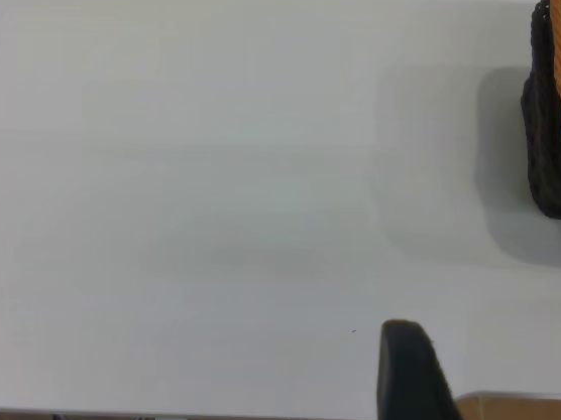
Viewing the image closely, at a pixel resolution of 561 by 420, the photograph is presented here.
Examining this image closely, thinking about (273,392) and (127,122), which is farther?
(127,122)

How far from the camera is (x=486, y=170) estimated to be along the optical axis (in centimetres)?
55.3

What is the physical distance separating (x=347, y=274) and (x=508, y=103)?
0.24 m

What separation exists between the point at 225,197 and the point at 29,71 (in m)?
0.23

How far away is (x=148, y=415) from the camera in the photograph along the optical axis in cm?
44.4

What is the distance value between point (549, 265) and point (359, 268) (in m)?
0.16

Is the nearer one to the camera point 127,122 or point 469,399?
point 469,399

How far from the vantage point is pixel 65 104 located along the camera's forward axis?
566mm

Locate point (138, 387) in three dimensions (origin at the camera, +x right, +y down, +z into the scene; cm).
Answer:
(-10.4, 13.0, 45.3)

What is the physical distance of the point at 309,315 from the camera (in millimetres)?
484

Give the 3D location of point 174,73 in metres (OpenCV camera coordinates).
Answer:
(-0.100, -0.130, 0.589)

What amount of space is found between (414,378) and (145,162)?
1.539 feet

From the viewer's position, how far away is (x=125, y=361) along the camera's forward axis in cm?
46.1

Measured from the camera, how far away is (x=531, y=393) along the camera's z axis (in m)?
0.46

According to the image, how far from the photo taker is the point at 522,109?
1.898 ft

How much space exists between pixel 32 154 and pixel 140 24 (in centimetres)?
17.1

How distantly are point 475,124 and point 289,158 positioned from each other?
17.8 centimetres

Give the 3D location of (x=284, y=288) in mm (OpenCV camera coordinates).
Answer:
(3, 63, 494)

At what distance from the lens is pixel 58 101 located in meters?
0.57

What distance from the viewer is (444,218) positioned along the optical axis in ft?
1.74
